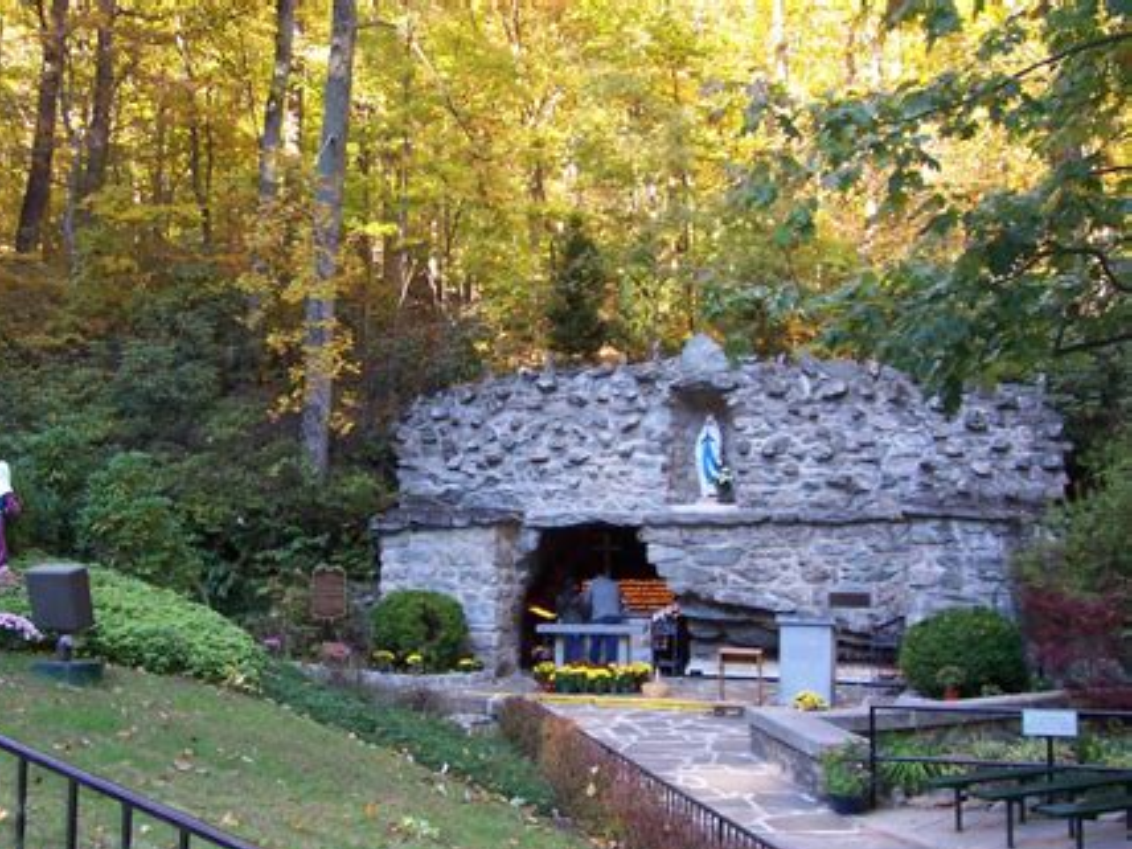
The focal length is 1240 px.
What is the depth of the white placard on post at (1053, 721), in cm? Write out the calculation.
Edge pixels: (1021, 722), (1078, 723)
Physical size ≈ 36.6 cm
Size in the image = √((1078 − 1021)² + (723 − 722)²) = 57 px
Distance = focal length × physical size / size in the image = 1240 × 36.6 / 57 = 796.2 cm
